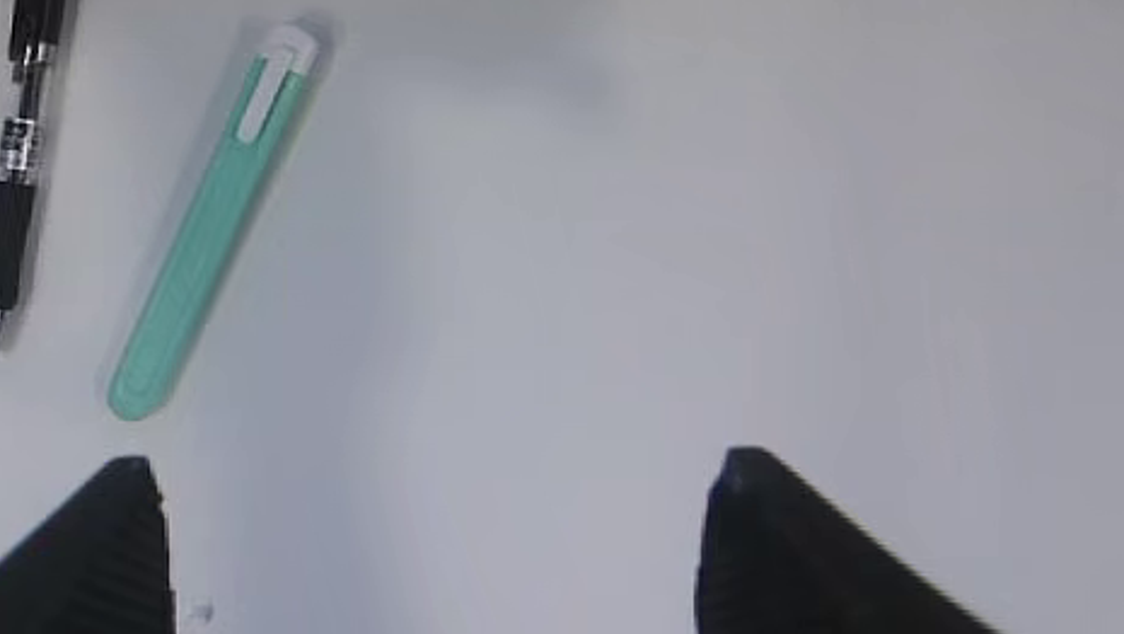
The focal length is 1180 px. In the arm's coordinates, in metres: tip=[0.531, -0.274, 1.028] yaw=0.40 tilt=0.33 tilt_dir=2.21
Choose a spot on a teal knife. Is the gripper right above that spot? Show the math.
Teal knife: at (218, 257)
Where the gripper would land: (471, 241)
Gap right in the picture ≈ -0.075 m
Gap up in the picture ≈ -0.004 m
Picture right, in the arm's axes = (cos(yaw), sin(yaw)) = (cos(0.40), sin(0.40)) = (0.921, 0.389)
Picture up, in the arm's axes = (-sin(yaw), cos(yaw)) = (-0.389, 0.921)
Move = gap right × picture right + gap up × picture up = -0.075 × (0.921, 0.389) + (-0.004) × (-0.389, 0.921) = (-0.068, -0.033) m
Goal = tip + move = (0.531, -0.274) + (-0.068, -0.033) = (0.463, -0.307) m
Distance to move = √((-0.068)² + (-0.033)²) = 0.076 m
Lined up (within 0.02 m)? 0.076 ≥ 0.02, so no
